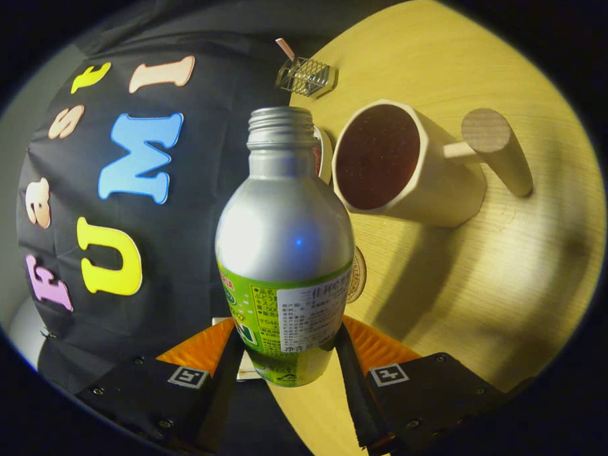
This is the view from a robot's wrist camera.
**Question:** How far is the coaster near (358, 274) from where the picture was taken?
**Answer:** about 268 millimeters

**Question:** Does the bottle near (284, 244) sit beyond the 100 millimeters mark from the camera? Return a boolean.
**Answer:** false

**Question:** I want the depth gap: how far behind the point at (319, 302) is the point at (325, 166)?
**Answer:** about 251 millimeters

**Question:** Between the point at (239, 156) and the point at (310, 267), which is at greater depth?
**Answer:** the point at (239, 156)

**Question:** Tell me which of the point at (203, 166) and the point at (347, 119) sits nearer to the lens.
**Answer:** the point at (347, 119)

**Question:** How much distance separates the camera from the point at (206, 169)?
**Answer:** about 602 millimeters

**Question:** How far from the bottle near (284, 244) is the point at (203, 166)?
**Answer:** about 645 millimeters

